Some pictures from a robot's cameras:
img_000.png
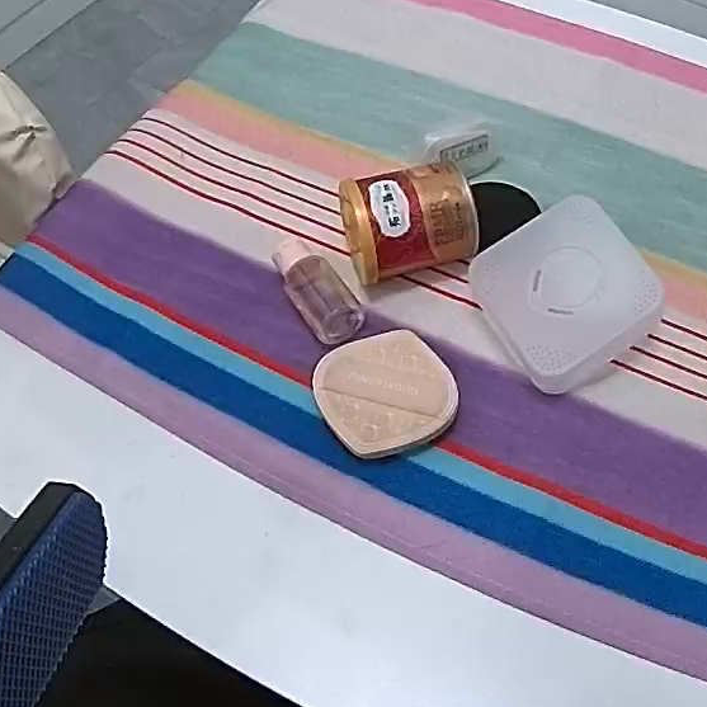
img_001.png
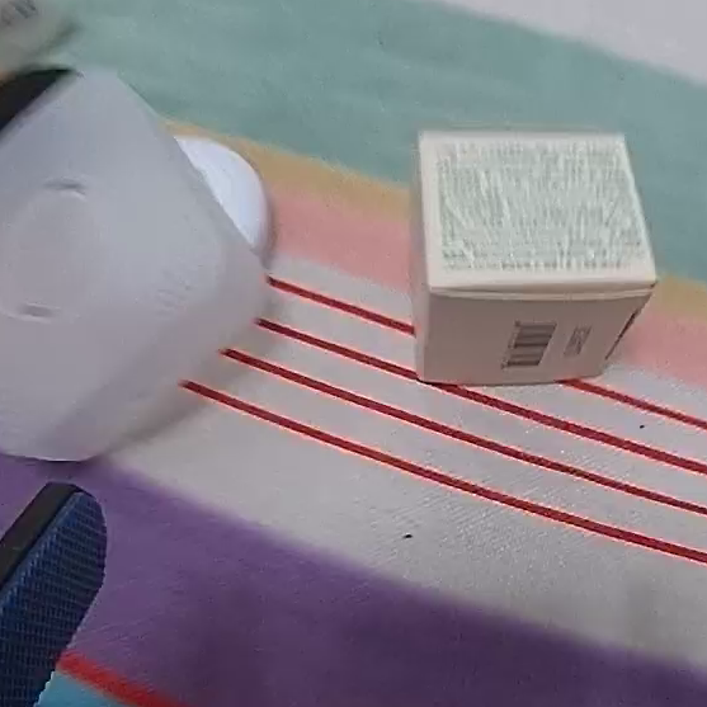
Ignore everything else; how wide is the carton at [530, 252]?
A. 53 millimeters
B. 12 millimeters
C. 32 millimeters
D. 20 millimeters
A
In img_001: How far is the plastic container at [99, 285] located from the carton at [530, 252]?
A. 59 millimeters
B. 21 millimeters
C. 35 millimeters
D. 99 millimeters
D
